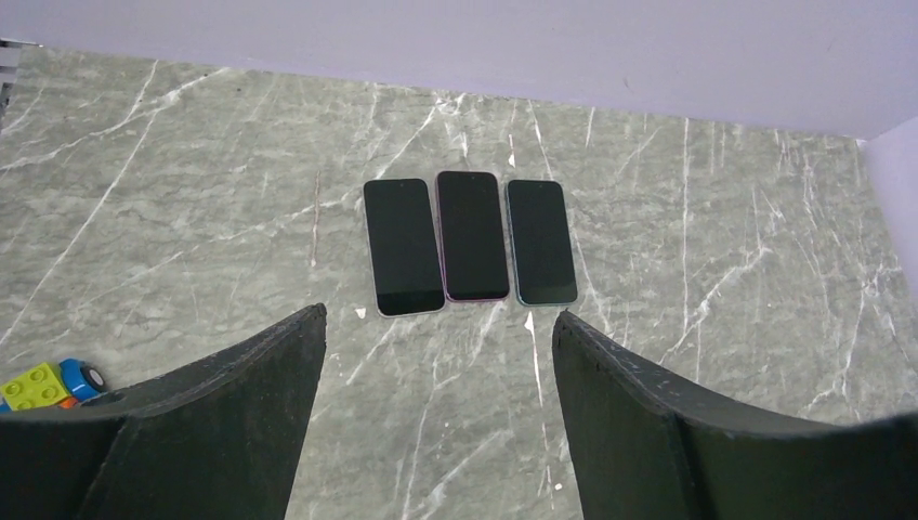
The gap between the jaw tips and the phone at pixel column 473, row 249 is about 354 millimeters.
Only counting the approach direction, the yellow block is forward of the fingertip plane by 59 millimeters.
Relative to the gripper, the yellow block is on the left.
